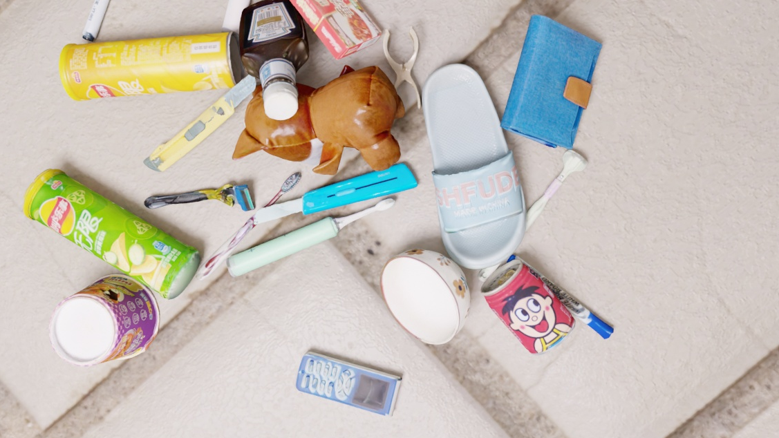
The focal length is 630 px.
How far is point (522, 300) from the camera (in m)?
0.698
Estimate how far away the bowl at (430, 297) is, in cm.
73.9
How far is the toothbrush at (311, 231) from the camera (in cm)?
78.3
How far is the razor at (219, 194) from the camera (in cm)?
80.2
